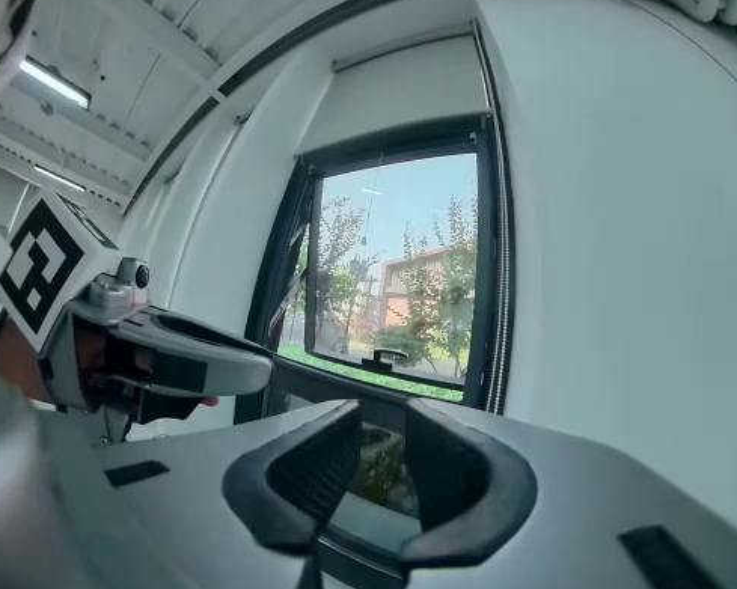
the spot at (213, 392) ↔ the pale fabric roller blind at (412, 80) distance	43.0 inches
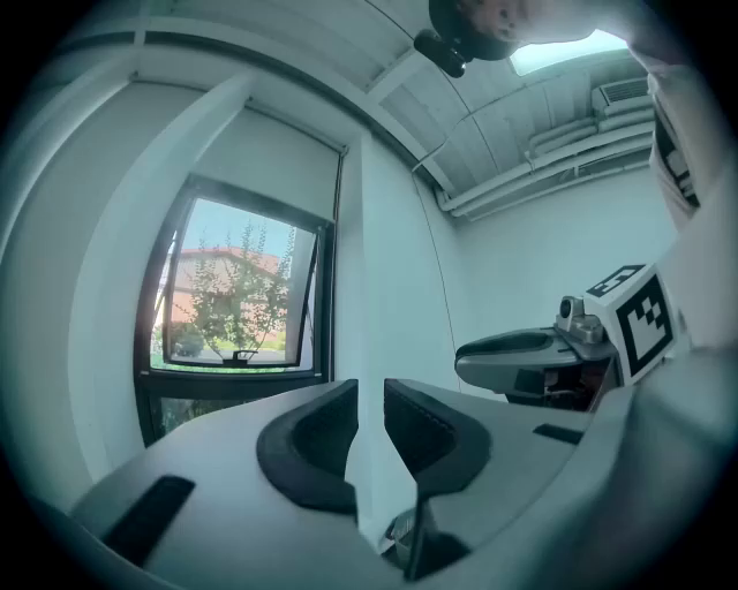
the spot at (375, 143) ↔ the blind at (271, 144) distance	31.1 inches
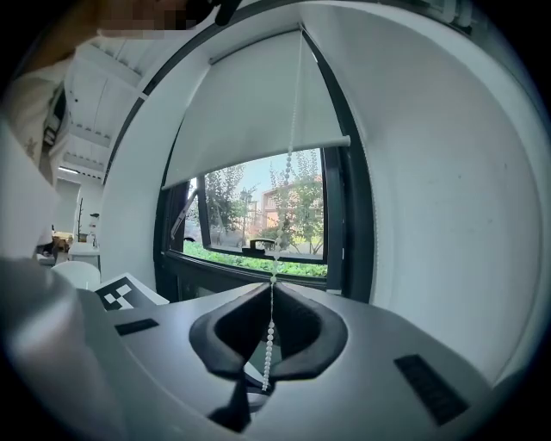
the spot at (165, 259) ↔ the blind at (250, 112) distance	27.0 inches
